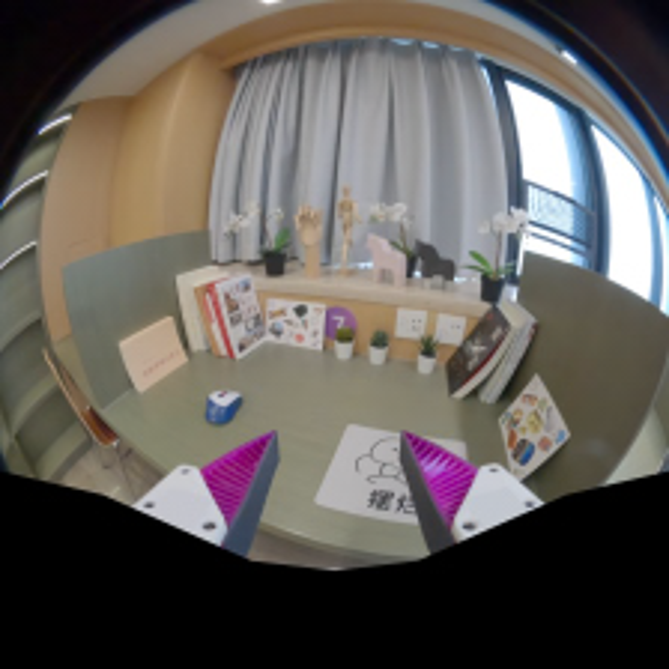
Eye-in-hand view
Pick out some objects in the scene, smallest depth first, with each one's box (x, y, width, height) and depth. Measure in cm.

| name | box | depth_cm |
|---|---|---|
| book | [499, 373, 71, 108] | 37.6 |
| sticker sheet | [314, 424, 152, 102] | 40.5 |
| book | [478, 302, 60, 101] | 48.4 |
| white orchid plant | [466, 206, 63, 75] | 51.3 |
| book | [445, 305, 66, 95] | 59.7 |
| book | [119, 317, 69, 74] | 63.6 |
| small potted plant | [418, 334, 21, 39] | 71.2 |
| small potted plant | [367, 329, 21, 35] | 74.9 |
| black horse figurine | [415, 239, 39, 42] | 75.0 |
| book | [206, 275, 60, 83] | 77.7 |
| pink horse figurine | [367, 233, 39, 54] | 78.3 |
| wooden mannequin figure | [296, 206, 27, 72] | 78.5 |
| book | [176, 266, 54, 86] | 79.0 |
| small potted plant | [334, 326, 21, 35] | 79.1 |
| white orchid plant | [370, 203, 45, 57] | 80.1 |
| purple round sign | [326, 308, 32, 32] | 81.4 |
| wooden mannequin figure | [337, 185, 24, 90] | 84.4 |
| sticker sheet | [266, 299, 60, 50] | 85.5 |
| small potted plant | [263, 209, 27, 66] | 87.5 |
| white orchid plant | [224, 200, 66, 54] | 87.6 |

